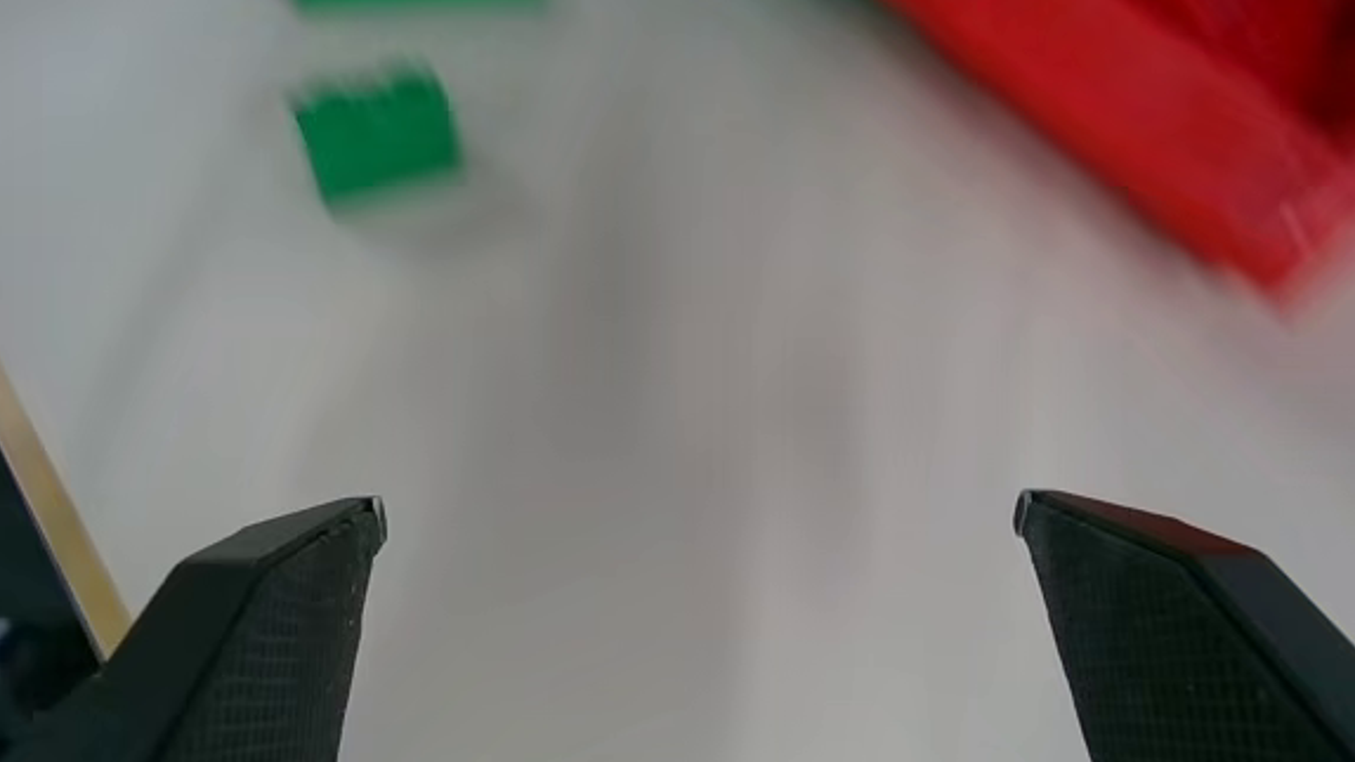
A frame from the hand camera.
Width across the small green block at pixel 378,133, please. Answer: 1.1 inches.
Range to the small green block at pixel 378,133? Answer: 7.5 inches.
